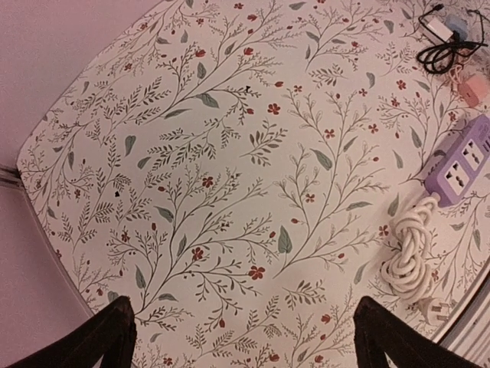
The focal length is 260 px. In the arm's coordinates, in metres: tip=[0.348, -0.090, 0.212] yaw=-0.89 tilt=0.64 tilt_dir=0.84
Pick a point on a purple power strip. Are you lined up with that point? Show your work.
Purple power strip: at (456, 172)
Spot straight below the gripper: (264, 259)
Gap right in the picture ≈ 0.252 m
Gap up in the picture ≈ 0.095 m
Picture right, in the arm's axes = (cos(yaw), sin(yaw)) = (cos(-0.89), sin(-0.89)) = (0.629, -0.777)
Picture up, in the arm's axes = (-sin(yaw), cos(yaw)) = (0.777, 0.629)
Move = gap right · picture right + gap up · picture up = 0.252 · (0.629, -0.777) + 0.095 · (0.777, 0.629) = (0.232, -0.136) m
Target = tip + move = (0.348, -0.090) + (0.232, -0.136) = (0.580, -0.226) m
Distance to move = √(0.232² + (-0.136)²) = 0.269 m
Lined up (within 0.02 m)? 0.269 ≥ 0.02, so no
